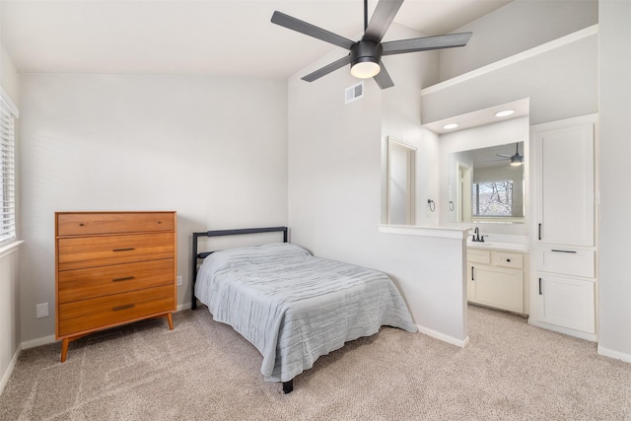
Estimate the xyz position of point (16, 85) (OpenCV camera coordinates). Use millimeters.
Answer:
(-2564, -1073, 2340)

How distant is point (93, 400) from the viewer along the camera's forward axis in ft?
5.73

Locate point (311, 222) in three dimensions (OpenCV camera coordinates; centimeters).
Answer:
(-6, 16, 381)

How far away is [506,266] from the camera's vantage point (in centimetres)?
313

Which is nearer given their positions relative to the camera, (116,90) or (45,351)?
(45,351)

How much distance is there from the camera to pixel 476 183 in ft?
12.4

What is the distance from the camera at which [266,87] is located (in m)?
3.95

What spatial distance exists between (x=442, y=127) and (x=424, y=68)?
806mm

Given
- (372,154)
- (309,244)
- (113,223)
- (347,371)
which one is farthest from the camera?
(309,244)

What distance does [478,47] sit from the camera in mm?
3529

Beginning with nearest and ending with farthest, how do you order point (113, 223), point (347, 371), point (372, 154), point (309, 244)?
point (347, 371) → point (113, 223) → point (372, 154) → point (309, 244)

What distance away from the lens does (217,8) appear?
221cm

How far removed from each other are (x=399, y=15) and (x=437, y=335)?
3.36 metres

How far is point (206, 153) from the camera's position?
3451mm

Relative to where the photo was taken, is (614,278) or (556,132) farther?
(556,132)

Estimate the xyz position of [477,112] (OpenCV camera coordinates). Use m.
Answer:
(1.86, -1.12, 3.13)

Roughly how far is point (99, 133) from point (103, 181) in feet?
1.61

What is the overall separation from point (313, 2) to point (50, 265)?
338cm

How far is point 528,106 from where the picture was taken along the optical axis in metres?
2.89

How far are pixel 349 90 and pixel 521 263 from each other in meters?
2.76

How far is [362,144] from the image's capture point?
3.13 metres

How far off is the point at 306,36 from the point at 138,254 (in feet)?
9.07
